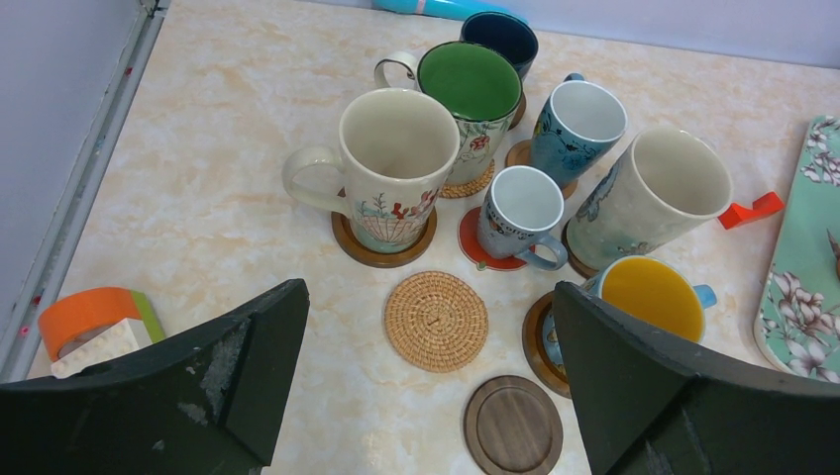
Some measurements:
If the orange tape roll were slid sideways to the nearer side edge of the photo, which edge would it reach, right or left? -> left
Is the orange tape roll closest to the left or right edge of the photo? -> left
